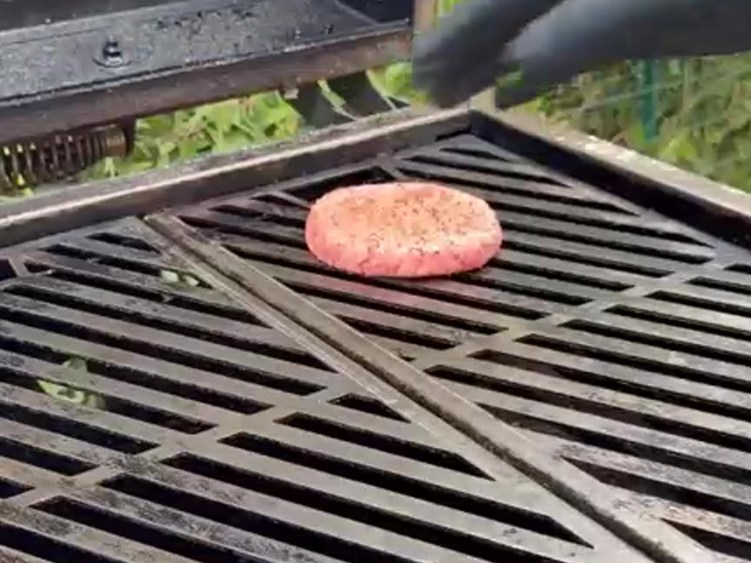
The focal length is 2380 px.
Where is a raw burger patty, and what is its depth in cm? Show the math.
Position in the image: (401, 231)
Edges: (306, 228), (500, 232)
Size in pixels = √((500 - 306)² + (232 - 228)²) = 194 px
Physical size ≈ 11.9 cm
Depth = focal length × physical size / size in pixels = 2380 × 11.9 / 194 = 146.0 cm
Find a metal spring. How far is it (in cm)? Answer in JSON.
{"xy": [23, 163], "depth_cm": 159.0}
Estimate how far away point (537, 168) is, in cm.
160.0
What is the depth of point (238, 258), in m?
1.471
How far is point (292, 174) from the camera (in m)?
1.587
